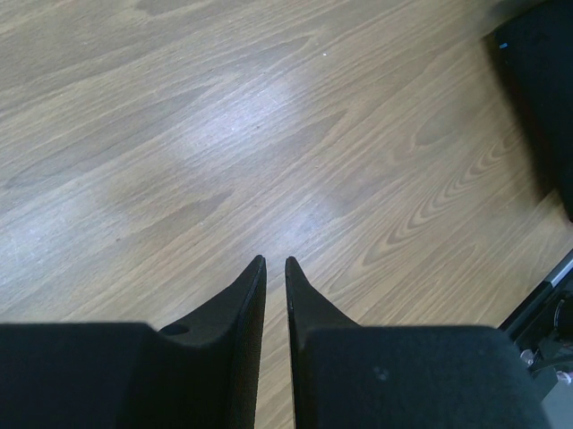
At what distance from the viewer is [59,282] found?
24.5 cm

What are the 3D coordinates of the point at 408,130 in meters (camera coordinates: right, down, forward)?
(0.123, -0.091, 0.359)

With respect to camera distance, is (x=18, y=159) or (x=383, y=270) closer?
(x=18, y=159)

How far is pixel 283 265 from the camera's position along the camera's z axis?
1.021 feet

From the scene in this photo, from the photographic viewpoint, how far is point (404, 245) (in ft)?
1.193

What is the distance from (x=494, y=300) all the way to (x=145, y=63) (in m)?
0.450

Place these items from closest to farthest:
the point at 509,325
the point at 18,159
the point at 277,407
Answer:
1. the point at 18,159
2. the point at 277,407
3. the point at 509,325

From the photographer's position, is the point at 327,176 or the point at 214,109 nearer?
the point at 214,109

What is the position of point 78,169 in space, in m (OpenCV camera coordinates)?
(-0.149, -0.035, 0.246)

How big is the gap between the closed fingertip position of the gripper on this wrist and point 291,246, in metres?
0.165

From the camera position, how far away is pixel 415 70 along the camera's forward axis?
0.359 metres

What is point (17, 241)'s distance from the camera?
0.234 m

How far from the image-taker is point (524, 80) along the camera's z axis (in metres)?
0.369

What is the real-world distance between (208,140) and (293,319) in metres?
0.224

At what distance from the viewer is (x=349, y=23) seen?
32.6cm

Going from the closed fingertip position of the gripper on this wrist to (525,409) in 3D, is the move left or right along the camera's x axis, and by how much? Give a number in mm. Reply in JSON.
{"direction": "right", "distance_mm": 26}

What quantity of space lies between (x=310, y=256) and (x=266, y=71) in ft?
0.543

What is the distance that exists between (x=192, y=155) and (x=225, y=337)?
23.1 centimetres

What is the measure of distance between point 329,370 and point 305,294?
0.222 ft

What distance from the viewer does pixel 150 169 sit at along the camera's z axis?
26.5 cm

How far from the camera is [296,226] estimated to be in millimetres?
314

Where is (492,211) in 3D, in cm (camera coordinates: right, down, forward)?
(24.3, -0.9, 41.5)

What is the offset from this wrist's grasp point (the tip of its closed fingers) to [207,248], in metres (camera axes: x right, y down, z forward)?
(-0.060, 0.005, 0.135)

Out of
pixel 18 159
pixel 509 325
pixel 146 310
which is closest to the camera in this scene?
pixel 18 159

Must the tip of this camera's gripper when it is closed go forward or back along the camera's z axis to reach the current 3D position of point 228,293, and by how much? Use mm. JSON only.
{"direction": "back", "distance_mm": 49}

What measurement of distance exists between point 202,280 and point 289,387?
13.1 cm

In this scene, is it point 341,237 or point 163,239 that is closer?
point 163,239
